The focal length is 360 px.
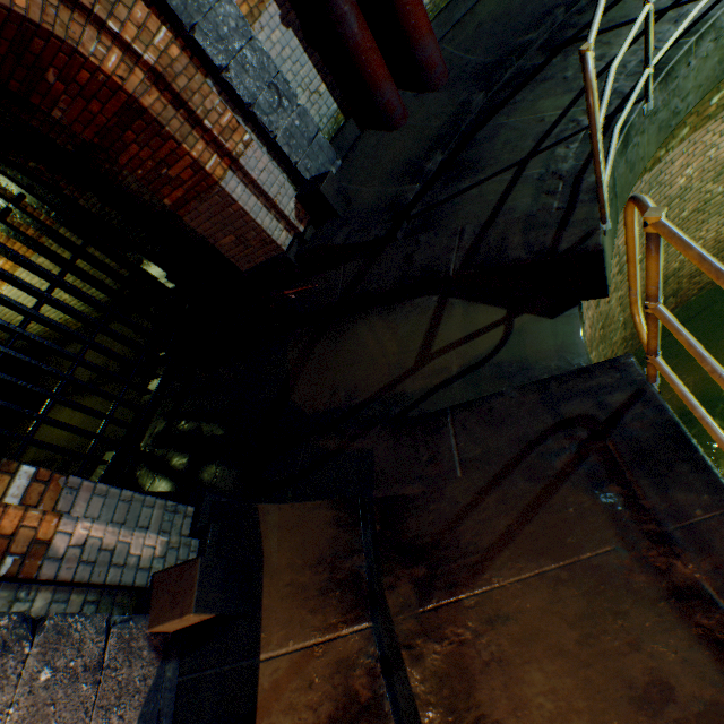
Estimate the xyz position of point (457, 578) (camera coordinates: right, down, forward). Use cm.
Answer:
(56, 128, 214)

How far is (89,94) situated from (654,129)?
5.40 meters

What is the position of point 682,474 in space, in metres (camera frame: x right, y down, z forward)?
(1.61, 0.57, 1.82)

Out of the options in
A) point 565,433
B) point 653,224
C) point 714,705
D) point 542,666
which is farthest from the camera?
point 565,433

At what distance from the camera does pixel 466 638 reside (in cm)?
197

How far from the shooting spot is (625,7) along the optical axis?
4.05 meters

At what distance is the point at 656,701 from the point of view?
59.4 inches

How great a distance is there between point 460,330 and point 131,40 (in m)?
3.94

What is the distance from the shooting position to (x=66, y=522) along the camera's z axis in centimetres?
225

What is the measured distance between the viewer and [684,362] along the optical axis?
838 centimetres

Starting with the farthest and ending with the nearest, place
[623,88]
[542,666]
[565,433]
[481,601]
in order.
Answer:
[623,88] > [565,433] > [481,601] > [542,666]

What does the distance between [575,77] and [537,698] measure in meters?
5.37

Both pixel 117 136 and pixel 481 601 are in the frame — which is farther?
pixel 117 136

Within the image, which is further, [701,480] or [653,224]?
[701,480]

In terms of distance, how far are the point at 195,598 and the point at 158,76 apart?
448 cm

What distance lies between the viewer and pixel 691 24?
3359mm

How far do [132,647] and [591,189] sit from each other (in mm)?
4659

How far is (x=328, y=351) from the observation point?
4.20 meters

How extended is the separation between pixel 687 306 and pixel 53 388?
1466 cm

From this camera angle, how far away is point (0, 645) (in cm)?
175

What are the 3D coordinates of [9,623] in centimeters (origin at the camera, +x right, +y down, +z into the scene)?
(-177, 131, 181)

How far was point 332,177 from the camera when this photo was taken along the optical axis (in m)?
4.48

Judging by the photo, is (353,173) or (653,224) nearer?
(653,224)
